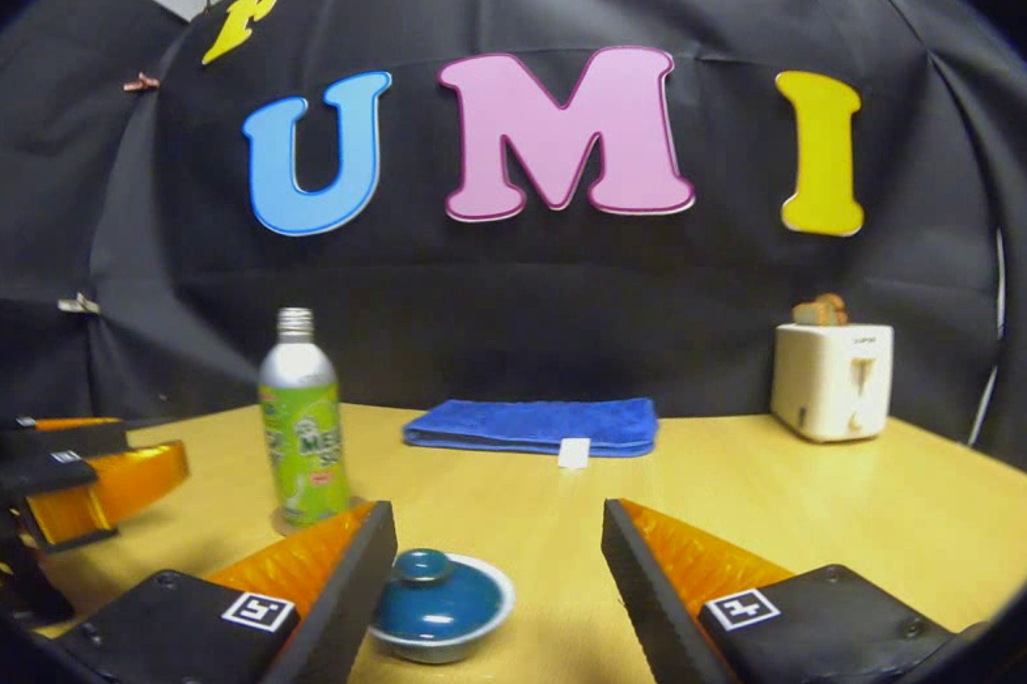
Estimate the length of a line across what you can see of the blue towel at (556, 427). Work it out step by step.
Real size: about 37.5 cm
Opposite edges: (404, 427), (657, 427)
Size in pixels = 657 - 404 = 253 px
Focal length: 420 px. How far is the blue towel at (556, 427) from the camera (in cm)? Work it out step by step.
Distance from the camera = focal length * real size / size in pixels = 420 * 37.5 / 253 = 62.3 cm
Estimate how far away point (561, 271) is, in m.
0.647
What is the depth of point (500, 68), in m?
0.565
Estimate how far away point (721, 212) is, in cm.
55.7
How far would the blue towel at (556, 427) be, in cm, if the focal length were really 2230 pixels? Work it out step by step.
Distance from the camera = focal length * real size / size in pixels = 2230 * 37.5 / 253 = 330.5 cm
